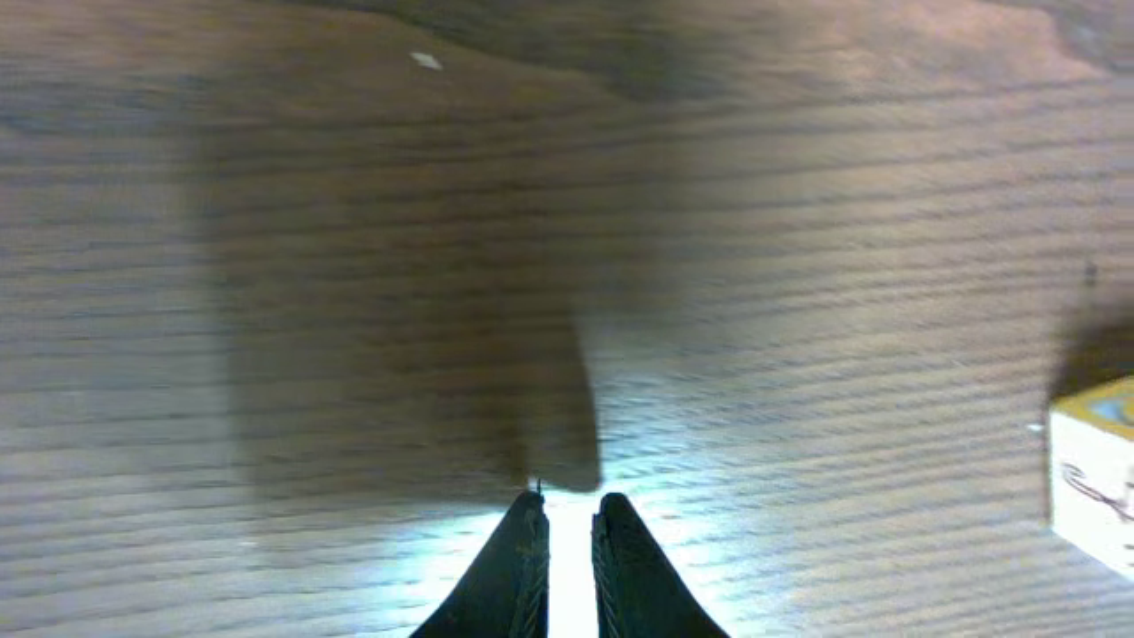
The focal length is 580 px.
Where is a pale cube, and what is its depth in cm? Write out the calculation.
Location: (1097, 477)
Edges: (1089, 387), (1089, 553)
Span in pixels = 553 - 387 = 166 px
Physical span ≈ 3.3 cm
Distance from the camera = focal length · physical span / span in pixels = 580 · 3.3 / 166 = 11.5 cm
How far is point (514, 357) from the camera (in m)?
0.096
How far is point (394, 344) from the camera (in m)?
0.092
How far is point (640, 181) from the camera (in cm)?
9.2
